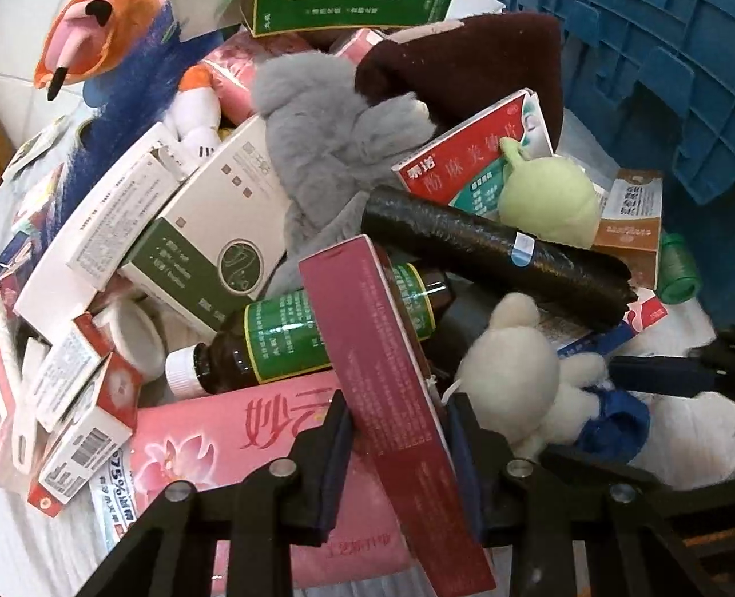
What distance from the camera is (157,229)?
15.1cm

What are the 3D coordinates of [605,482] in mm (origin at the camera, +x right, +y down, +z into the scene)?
(81, 64, 88)

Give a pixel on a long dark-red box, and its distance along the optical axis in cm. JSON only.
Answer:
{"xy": [388, 383], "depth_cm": 10.3}

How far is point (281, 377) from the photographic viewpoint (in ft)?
0.483

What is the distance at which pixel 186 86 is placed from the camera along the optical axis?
0.191m

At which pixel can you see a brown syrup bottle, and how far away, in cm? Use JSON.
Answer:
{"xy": [285, 338], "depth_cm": 14.9}

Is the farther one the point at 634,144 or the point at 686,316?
the point at 634,144

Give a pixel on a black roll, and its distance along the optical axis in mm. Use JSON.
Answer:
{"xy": [491, 252], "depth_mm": 159}

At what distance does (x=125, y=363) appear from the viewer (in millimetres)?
150

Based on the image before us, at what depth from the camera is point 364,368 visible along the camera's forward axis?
105mm

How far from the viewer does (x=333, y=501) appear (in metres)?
0.074

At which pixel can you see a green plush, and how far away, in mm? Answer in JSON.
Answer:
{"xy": [553, 201], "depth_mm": 164}

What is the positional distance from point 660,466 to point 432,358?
17.1 centimetres

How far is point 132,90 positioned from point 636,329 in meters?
0.372

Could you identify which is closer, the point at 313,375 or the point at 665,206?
the point at 313,375

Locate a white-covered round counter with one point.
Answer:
(16,544)

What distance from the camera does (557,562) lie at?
42 millimetres

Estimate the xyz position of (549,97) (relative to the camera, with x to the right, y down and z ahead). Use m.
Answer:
(0.116, -0.135, 0.181)

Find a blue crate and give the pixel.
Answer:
(685, 40)

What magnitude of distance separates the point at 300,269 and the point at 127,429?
0.113 meters

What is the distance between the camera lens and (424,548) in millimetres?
100

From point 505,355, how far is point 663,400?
0.161 m

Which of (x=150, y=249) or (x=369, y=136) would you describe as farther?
(x=369, y=136)
